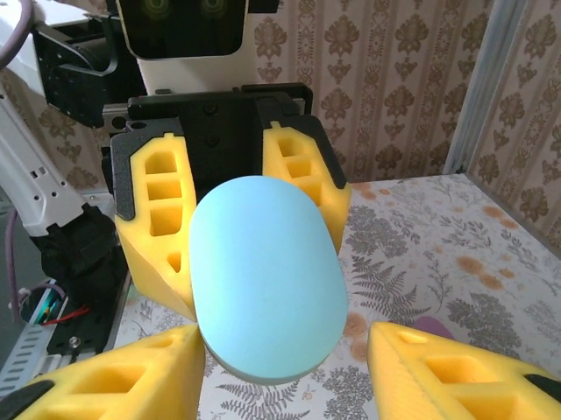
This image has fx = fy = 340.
need width of the case
(in centimetres) Number only. 4
Report the longest visible dimension of the case. (in centimetres) Number only. 6
What's the distance from my viewpoint to the case (centimetres)? Number only. 9
